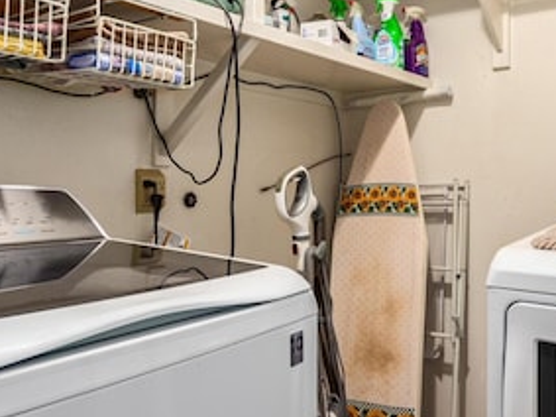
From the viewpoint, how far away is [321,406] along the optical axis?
1.60 meters

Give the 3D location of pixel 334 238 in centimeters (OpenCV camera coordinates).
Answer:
(25, 12, 232)

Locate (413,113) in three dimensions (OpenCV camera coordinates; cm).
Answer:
(59, -41, 236)

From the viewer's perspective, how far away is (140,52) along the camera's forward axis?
1.27 m

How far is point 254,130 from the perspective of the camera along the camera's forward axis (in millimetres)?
2070

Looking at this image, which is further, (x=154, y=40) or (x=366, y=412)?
(x=366, y=412)

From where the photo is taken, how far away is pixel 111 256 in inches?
44.6

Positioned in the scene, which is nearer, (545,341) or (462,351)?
(545,341)

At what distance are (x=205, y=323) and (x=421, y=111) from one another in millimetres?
1793

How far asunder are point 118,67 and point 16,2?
23 centimetres

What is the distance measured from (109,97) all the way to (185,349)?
3.45 ft

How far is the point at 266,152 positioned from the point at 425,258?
73 cm

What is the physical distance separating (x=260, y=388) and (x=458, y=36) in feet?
6.02

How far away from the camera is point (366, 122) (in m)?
2.41

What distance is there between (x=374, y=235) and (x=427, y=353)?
541 mm

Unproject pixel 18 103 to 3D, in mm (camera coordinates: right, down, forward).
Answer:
(-617, -256, 1435)

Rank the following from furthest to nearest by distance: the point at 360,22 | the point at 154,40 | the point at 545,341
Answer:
the point at 360,22 → the point at 154,40 → the point at 545,341

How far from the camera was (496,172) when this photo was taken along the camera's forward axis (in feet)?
6.98

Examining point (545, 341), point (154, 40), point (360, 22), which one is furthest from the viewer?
point (360, 22)

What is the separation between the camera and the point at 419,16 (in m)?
2.21

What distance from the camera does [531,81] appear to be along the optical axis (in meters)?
2.02

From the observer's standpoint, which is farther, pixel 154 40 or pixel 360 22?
pixel 360 22

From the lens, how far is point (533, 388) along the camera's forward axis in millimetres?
1060
